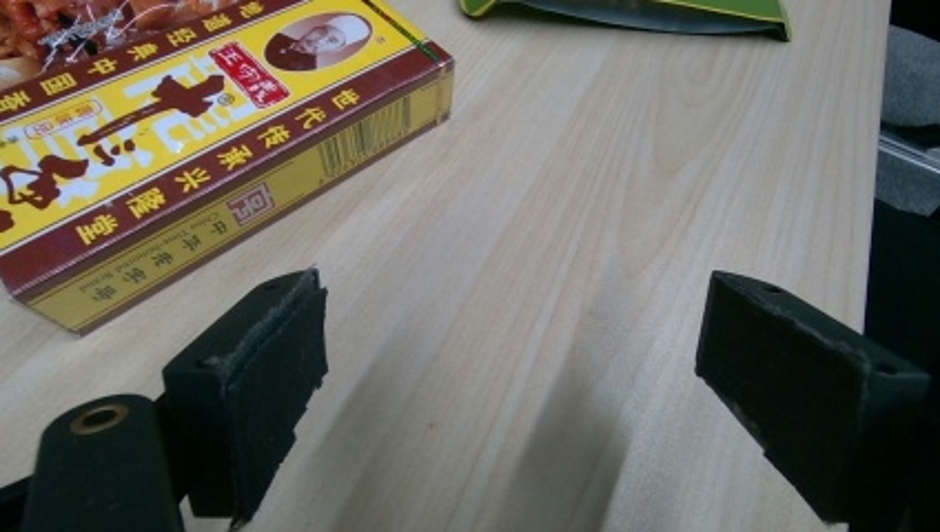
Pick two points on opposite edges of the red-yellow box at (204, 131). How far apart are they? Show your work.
Real size ≈ 6.2 cm
Endpoints: (149, 37), (261, 226)
Apparent size = √((261 − 149)² + (226 − 37)²) = 220 px
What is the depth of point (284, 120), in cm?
12.4
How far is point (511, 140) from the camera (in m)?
0.160
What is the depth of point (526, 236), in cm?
14.3
